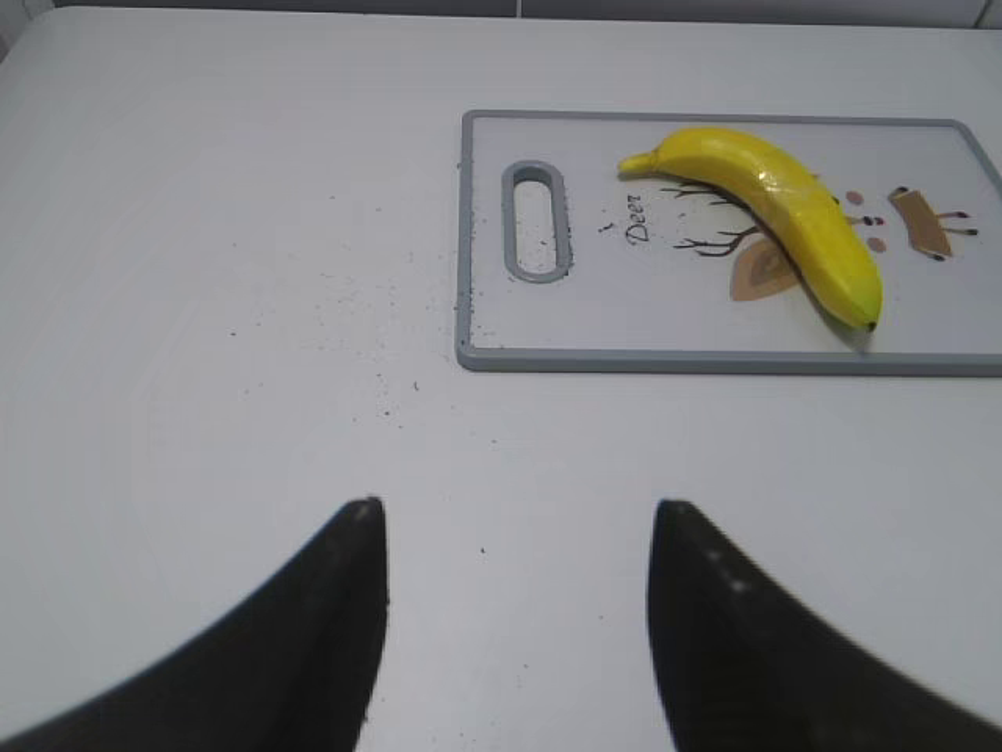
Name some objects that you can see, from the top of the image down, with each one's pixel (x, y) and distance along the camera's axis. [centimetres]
1. yellow banana: [780, 191]; 45.6 cm
2. gray cutting board: [650, 274]; 45.2 cm

